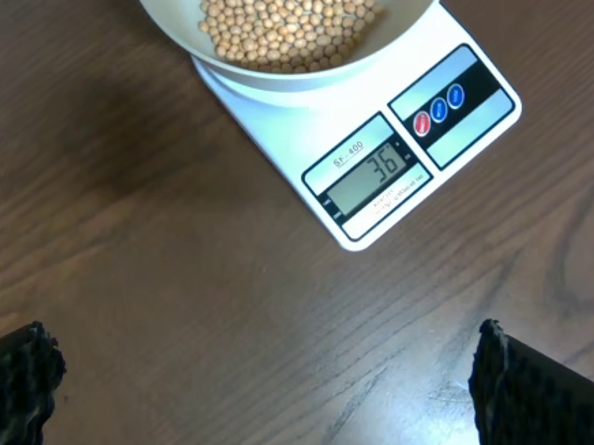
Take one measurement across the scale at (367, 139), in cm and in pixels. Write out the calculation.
Actual size ≈ 15.4 cm
Edge pixels: (271, 160), (448, 13)
Size in the image = sqrt((448 - 271)^2 + (160 - 13)^2) = 230 px
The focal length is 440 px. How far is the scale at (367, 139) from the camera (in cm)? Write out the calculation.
Distance from the camera = focal length * actual size / size in the image = 440 * 15.4 / 230 = 29.5 cm
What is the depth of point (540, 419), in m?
0.077
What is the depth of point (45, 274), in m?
0.303
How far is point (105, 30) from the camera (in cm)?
32.4
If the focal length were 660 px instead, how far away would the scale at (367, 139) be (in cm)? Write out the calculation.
Distance from the camera = focal length * actual size / size in the image = 660 * 15.4 / 230 = 44.2 cm
